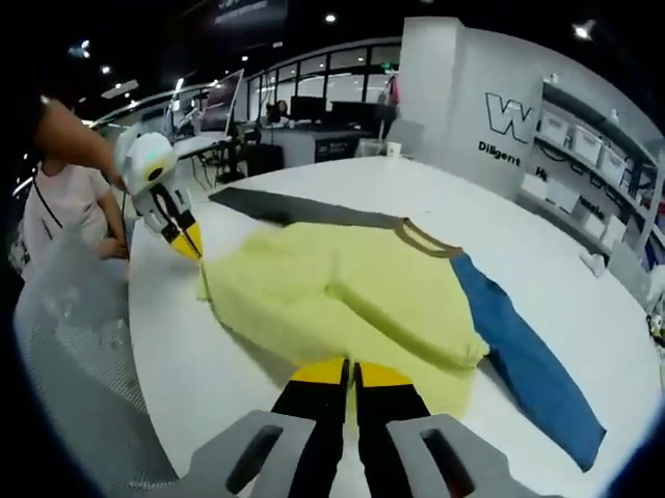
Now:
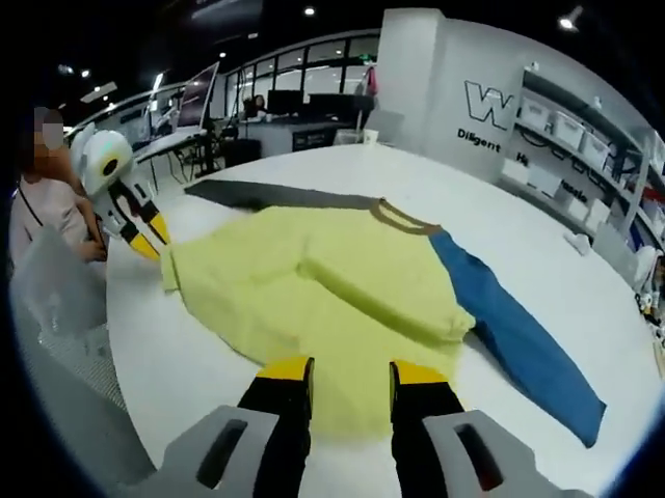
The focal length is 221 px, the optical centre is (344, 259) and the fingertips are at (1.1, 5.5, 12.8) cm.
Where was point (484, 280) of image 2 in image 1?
[501, 306]
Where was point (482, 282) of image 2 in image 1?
[499, 308]
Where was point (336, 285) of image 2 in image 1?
[361, 308]
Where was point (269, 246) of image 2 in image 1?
[298, 264]
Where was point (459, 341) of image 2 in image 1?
[474, 367]
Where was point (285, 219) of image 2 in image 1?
[312, 236]
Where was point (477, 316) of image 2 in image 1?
[491, 344]
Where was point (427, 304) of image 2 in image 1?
[446, 329]
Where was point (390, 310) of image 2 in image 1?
[411, 335]
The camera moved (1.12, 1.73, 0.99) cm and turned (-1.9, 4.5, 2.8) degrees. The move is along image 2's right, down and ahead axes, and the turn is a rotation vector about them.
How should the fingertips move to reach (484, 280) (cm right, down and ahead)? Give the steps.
Match in image 1: (501, 306)
Lens distortion: too large to triangulate
Depth ≈ 26.0 cm
Right of the camera ≈ 19.3 cm
Down from the camera ≈ 2.9 cm
From the fingertips = (right, down, depth) - fingertips = (19.3, 2.9, 26.0) - (1.1, 5.5, 12.8) = (18.2, -2.6, 13.2) cm
Between the fingers? no
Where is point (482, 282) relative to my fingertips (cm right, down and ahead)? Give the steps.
Match in image 1: (499, 308)
Lens distortion: too large to triangulate
Depth ≈ 25.7 cm
Right of the camera ≈ 18.7 cm
Down from the camera ≈ 3.1 cm
From the fingertips = (right, down, depth) - fingertips = (18.7, 3.1, 25.7) - (1.1, 5.5, 12.8) = (17.6, -2.4, 12.9) cm
Between the fingers? no
